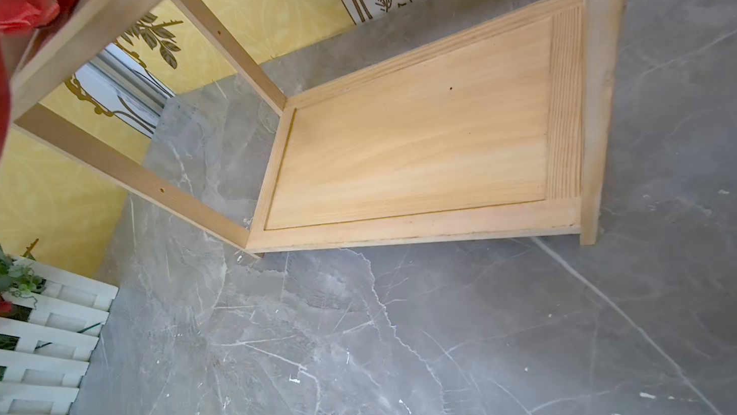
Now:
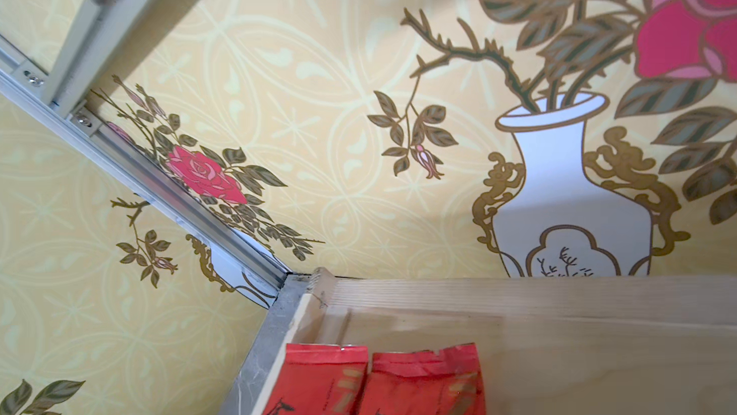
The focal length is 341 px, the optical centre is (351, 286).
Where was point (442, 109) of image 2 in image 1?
out of view
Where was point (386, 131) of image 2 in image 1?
out of view
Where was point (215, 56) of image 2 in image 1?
out of view
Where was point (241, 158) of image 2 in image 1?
out of view
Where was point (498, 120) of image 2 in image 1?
out of view
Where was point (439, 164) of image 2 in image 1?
out of view
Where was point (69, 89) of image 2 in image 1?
out of view
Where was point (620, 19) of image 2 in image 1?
out of view
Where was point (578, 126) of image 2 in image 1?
out of view
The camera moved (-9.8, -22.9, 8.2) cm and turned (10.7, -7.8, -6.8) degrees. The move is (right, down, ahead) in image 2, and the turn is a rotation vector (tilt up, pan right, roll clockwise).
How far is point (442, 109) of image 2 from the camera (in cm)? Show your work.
In image 1: out of view, so can't triangulate
Estimated depth ≈ 25.8 cm
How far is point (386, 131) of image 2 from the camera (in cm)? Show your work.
In image 1: out of view, so can't triangulate
Estimated depth ≈ 29.6 cm
